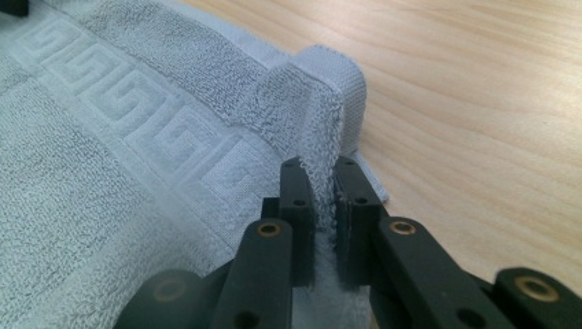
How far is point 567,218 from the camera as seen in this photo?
0.103m

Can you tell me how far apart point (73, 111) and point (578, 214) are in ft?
0.714

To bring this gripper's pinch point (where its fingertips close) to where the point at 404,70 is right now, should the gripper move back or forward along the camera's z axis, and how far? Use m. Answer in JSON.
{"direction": "forward", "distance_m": 0.035}

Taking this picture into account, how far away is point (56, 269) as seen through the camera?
0.094 meters

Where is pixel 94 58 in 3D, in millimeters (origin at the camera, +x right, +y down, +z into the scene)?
(-115, -62, 173)

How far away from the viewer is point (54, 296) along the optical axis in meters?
0.089

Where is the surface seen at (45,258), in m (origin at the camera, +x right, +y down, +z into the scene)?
(-0.079, 0.031, 0.096)

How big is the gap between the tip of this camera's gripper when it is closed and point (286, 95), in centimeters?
3.5

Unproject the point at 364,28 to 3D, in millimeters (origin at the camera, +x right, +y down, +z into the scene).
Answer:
(42, -77, 167)

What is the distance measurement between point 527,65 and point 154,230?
175 mm

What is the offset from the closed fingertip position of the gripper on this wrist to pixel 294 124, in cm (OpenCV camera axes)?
(-0.7, -2.1, -0.3)

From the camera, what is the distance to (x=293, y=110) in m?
0.112

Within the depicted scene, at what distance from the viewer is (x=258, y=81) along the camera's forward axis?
5.13 inches

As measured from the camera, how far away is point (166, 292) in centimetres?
5.5

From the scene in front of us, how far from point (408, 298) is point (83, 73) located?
0.195m

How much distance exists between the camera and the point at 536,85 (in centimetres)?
13.2

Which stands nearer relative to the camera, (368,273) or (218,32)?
(368,273)

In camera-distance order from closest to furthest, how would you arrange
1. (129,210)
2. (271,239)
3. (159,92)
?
(271,239)
(129,210)
(159,92)

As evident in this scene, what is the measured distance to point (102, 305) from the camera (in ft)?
0.284

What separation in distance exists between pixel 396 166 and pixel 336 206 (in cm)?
4.8

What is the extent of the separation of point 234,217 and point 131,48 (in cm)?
13.6

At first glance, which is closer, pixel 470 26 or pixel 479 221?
pixel 479 221

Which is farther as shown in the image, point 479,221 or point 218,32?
point 218,32

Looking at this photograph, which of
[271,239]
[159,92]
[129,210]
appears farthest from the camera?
[159,92]

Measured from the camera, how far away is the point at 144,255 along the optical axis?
0.305ft

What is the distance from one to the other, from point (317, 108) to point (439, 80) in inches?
3.00

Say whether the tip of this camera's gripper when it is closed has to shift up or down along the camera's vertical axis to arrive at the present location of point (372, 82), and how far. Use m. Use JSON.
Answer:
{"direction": "up", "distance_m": 0.046}
